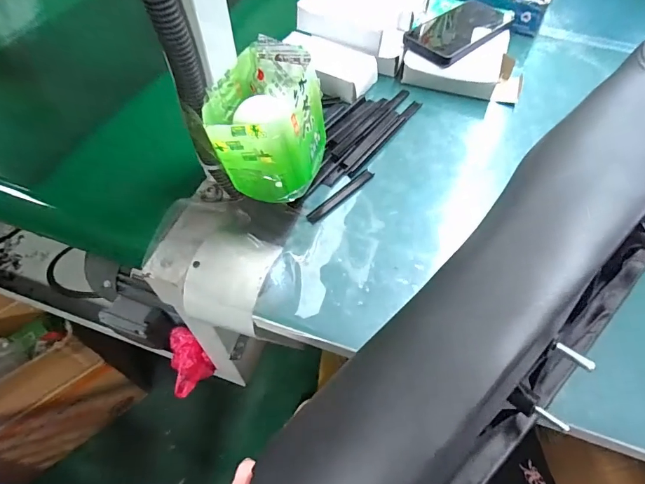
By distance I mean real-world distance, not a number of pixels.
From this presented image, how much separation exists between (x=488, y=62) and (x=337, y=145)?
9.34 inches

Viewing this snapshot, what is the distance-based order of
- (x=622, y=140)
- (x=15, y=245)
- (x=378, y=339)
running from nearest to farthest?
(x=378, y=339)
(x=622, y=140)
(x=15, y=245)

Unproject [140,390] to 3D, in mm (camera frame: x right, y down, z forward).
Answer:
(-417, 342, 971)

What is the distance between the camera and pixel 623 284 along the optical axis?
339 mm

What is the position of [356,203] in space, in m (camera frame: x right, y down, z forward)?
(0.036, -0.040, 0.427)

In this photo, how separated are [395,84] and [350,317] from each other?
0.346 meters

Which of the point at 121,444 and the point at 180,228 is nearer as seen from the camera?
the point at 180,228

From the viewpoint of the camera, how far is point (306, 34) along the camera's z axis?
21.74 inches

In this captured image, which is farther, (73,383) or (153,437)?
(153,437)

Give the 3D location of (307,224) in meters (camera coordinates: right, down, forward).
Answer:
(-0.014, -0.017, 0.412)

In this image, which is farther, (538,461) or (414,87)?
(414,87)

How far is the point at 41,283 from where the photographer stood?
77.0cm

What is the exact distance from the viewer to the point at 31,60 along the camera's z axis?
4.361ft

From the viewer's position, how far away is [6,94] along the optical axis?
1378 mm

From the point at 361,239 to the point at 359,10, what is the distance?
340 millimetres

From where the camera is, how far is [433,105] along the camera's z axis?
0.520m

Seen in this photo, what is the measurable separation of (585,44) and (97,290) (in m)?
0.851

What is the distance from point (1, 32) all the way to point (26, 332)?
37.76 inches

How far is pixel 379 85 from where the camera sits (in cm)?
55.0

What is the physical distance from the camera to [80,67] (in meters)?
1.412

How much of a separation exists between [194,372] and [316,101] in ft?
1.382

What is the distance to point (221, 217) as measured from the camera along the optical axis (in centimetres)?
41.3

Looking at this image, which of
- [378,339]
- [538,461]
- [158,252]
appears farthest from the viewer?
[538,461]
